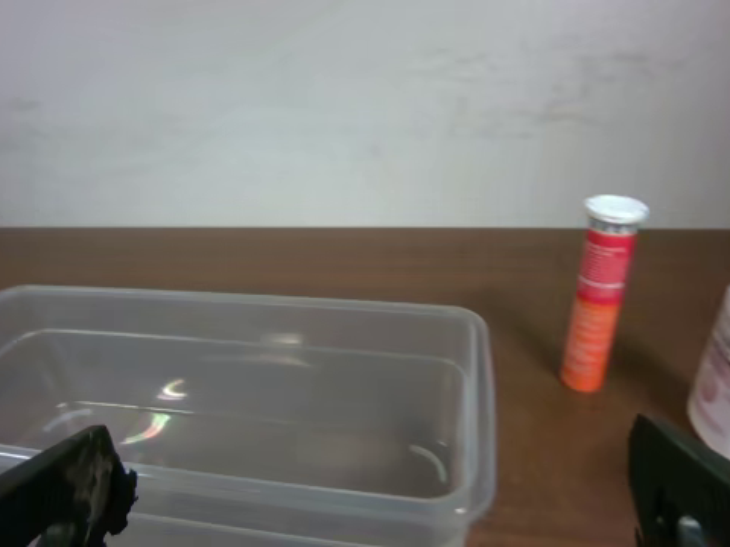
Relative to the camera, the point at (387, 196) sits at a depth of 0.619 m.
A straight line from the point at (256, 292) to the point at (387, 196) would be 0.214 m long.
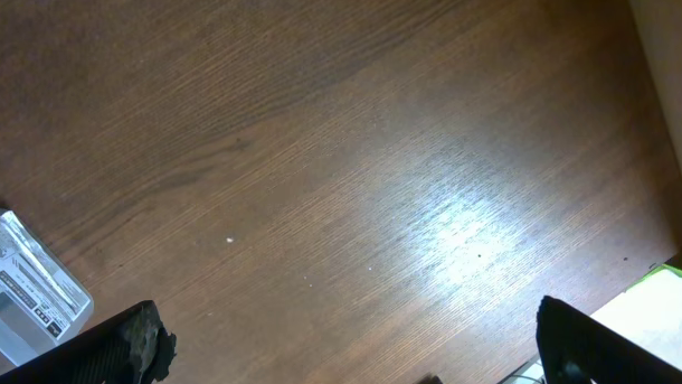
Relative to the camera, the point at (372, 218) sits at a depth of 0.340 m.
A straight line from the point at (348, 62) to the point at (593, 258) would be 0.345 m long.
